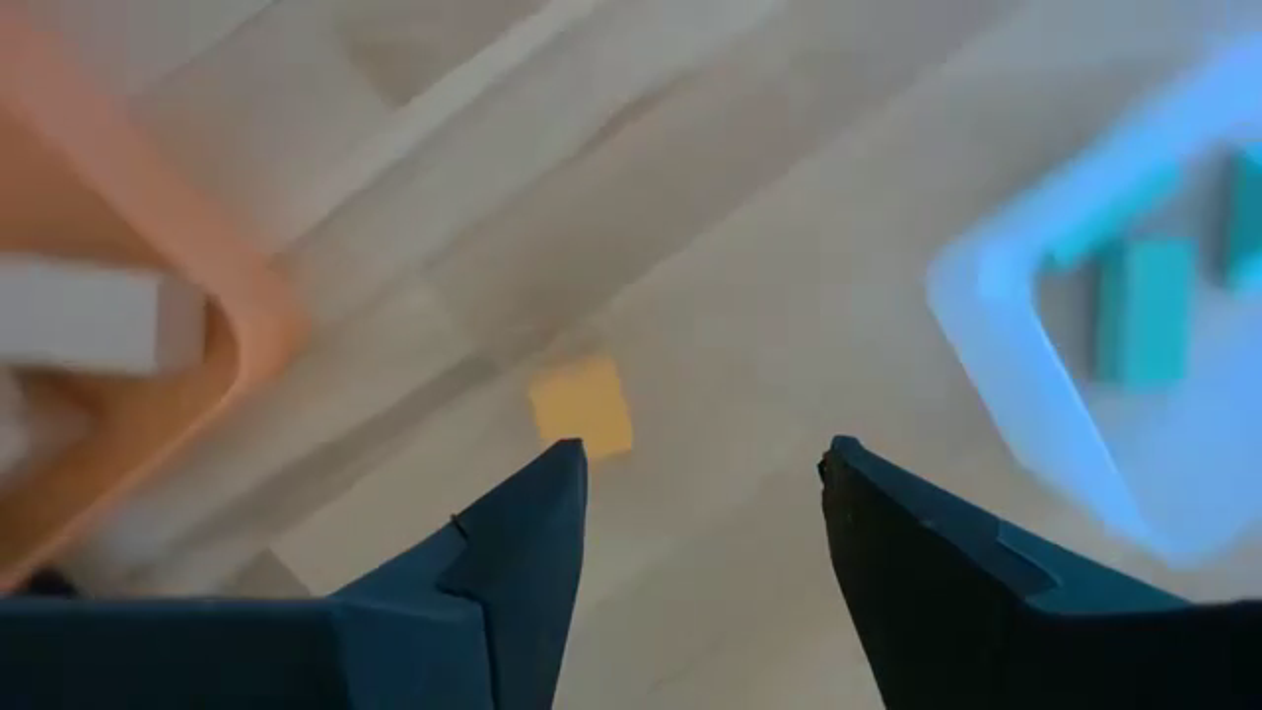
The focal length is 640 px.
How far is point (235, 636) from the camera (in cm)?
3.5
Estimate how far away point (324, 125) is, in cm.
21.6
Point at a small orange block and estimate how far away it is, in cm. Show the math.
Position in the image: (582, 407)
Endpoints: (534, 422), (626, 399)
Apparent size = √((626 − 534)² + (422 − 399)²) = 95 px
True size ≈ 3.2 cm
Depth = focal length × true size ÷ apparent size = 640 × 3.2 ÷ 95 = 21.6 cm
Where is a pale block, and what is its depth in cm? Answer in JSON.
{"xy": [79, 318], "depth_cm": 18.3}
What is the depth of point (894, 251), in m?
0.25
